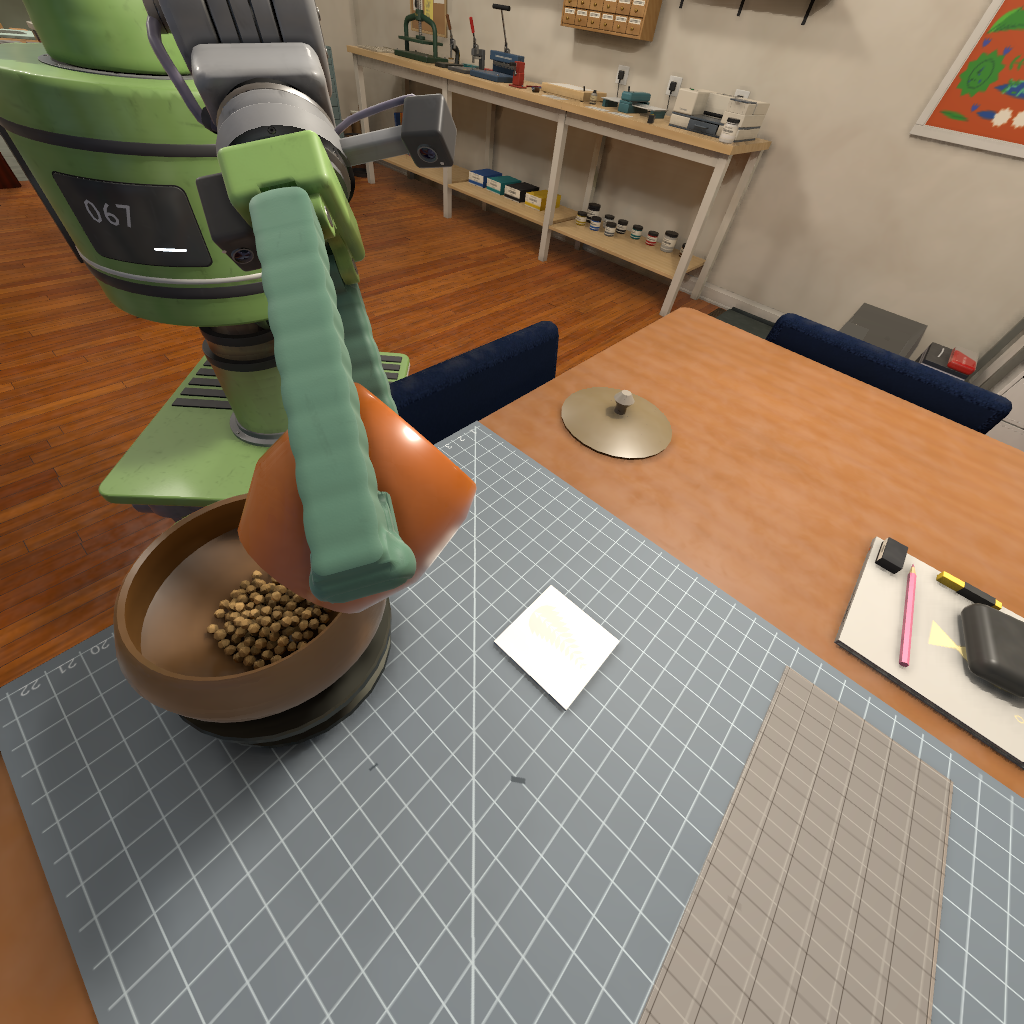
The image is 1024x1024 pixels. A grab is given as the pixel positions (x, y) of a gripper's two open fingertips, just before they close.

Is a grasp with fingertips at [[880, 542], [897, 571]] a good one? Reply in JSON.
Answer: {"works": false, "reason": "too_narrow"}

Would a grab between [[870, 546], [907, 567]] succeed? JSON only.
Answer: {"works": true}

